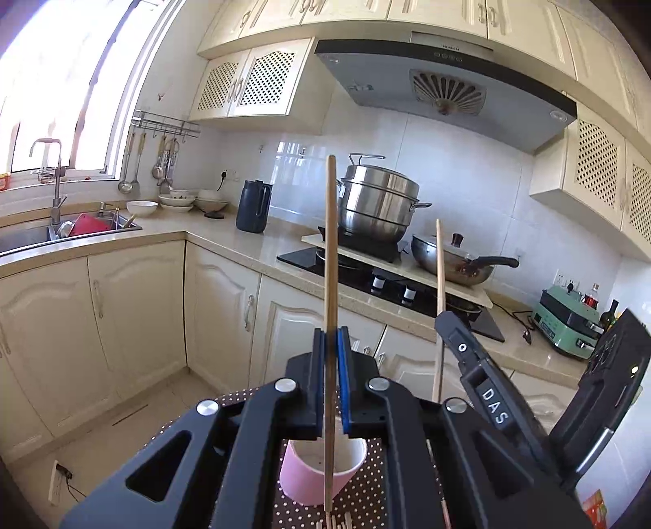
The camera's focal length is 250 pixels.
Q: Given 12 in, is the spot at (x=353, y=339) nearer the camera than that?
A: no
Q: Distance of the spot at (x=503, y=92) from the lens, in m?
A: around 0.49 m
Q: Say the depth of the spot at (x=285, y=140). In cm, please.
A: around 126 cm
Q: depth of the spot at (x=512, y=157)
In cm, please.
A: around 84 cm
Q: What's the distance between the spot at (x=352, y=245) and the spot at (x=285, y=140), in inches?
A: around 34 in
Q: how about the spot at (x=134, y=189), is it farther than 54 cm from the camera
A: yes
